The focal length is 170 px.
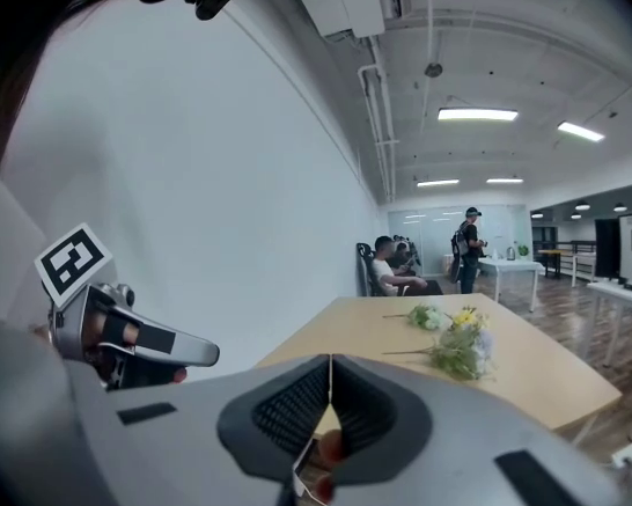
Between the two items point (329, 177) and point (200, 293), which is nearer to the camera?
point (200, 293)

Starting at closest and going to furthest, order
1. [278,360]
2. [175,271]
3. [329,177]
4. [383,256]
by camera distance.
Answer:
[175,271], [278,360], [329,177], [383,256]

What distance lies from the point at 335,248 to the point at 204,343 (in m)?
1.258

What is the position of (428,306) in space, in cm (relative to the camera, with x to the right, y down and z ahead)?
(46.8, 21.8, 62.0)

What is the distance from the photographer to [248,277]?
1.844ft

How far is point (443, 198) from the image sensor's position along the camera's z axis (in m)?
4.157

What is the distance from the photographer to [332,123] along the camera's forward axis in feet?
5.114

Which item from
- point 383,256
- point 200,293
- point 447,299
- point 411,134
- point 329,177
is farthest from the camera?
point 411,134

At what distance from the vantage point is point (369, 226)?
303.3 cm

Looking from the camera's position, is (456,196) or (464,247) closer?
(464,247)

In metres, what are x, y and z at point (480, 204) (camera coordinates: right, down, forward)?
(4.529, -1.458, 3.615)

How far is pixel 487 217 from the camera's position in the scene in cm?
349.9

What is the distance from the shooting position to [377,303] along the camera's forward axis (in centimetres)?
98.5

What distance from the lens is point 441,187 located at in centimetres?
416.7

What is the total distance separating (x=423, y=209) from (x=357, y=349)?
16.810 ft

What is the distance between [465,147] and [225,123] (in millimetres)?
4860

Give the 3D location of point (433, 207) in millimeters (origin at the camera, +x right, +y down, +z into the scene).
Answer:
(3301, -1340, 4293)

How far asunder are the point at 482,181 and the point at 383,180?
3.103 m

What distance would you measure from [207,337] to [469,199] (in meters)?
5.939

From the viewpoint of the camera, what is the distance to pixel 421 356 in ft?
1.373

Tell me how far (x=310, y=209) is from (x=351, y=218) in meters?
0.987

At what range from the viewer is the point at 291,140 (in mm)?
864
